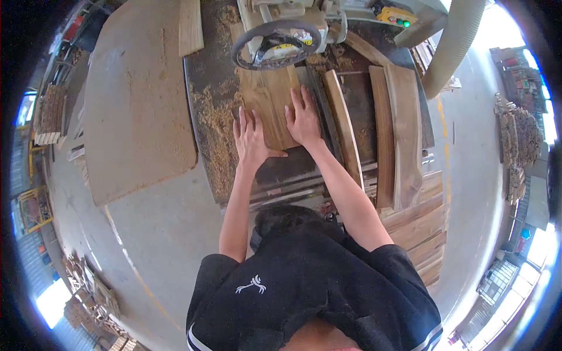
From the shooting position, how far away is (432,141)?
575 millimetres

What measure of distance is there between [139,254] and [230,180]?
2.411 meters

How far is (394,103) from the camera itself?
46.5cm

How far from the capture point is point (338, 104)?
1.534ft

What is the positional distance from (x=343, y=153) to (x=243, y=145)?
0.963 feet

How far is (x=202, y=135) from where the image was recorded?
517 mm

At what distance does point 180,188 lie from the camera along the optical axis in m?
1.684

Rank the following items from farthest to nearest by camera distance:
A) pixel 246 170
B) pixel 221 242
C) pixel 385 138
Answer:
pixel 385 138
pixel 246 170
pixel 221 242

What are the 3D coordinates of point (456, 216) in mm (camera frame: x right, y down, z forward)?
(2352, 447, 1593)

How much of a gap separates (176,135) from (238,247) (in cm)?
43.4

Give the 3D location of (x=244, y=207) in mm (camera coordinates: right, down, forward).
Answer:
(-109, 60, 453)

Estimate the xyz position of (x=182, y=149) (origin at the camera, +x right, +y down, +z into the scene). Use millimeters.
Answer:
(-357, -120, 532)

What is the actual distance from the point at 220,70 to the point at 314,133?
14.82 inches

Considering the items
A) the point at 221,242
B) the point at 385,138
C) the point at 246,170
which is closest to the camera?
the point at 221,242

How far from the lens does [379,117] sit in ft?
1.673

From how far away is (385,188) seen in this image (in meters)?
0.561

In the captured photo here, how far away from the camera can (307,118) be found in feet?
1.548

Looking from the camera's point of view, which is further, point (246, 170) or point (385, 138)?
point (385, 138)

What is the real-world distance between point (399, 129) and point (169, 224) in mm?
2163

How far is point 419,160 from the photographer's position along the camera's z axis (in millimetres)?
517

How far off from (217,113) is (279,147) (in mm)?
227

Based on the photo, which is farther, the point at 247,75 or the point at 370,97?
the point at 370,97

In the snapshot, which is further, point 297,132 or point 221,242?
point 297,132
